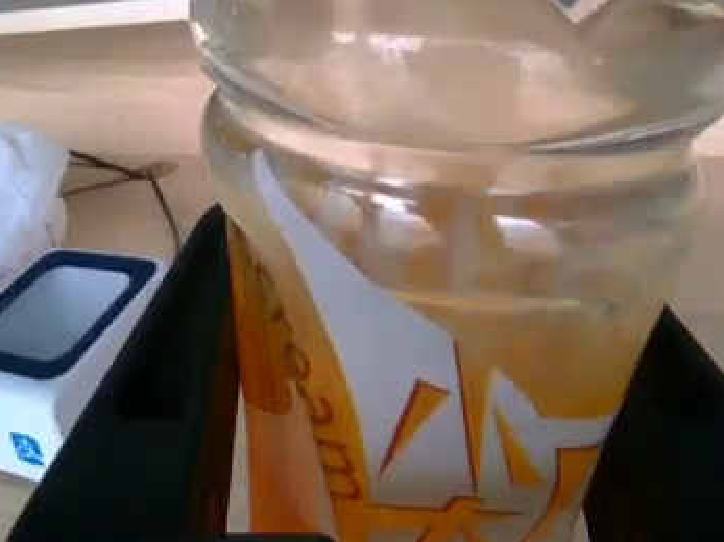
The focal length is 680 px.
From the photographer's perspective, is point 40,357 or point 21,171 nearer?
point 40,357

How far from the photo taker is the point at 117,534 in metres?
0.066

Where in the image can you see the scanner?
[38, 365]

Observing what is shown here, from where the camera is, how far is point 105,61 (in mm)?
675

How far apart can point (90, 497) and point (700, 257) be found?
43.6cm

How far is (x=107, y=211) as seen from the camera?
60.5cm

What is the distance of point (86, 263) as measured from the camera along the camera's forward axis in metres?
0.386

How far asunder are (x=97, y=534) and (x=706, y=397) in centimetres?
7.0

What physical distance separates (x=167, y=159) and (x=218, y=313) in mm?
634

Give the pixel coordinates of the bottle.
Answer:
(462, 282)

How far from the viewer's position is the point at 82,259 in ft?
1.276

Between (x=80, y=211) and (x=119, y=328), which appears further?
(x=80, y=211)

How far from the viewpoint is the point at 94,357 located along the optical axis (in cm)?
32.0

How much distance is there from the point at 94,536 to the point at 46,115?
0.766m

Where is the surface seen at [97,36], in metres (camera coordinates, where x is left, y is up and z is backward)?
(0.262, 0.232, -0.661)

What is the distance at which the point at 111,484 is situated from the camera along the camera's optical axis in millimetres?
70

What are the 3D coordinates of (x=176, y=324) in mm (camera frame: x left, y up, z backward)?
(25, -7, -92)

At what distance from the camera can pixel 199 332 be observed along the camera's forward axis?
0.091 m
